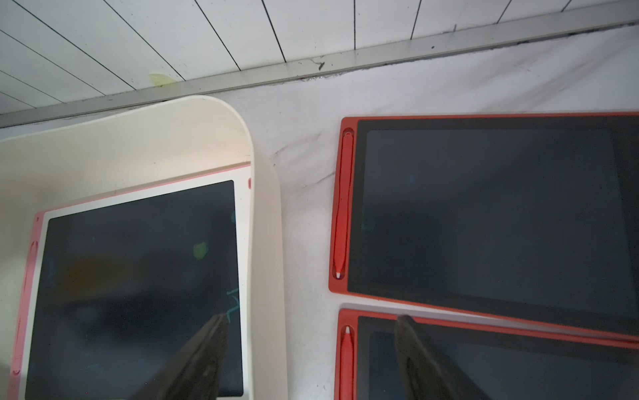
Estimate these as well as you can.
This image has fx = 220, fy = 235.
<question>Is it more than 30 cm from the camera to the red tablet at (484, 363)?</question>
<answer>no</answer>
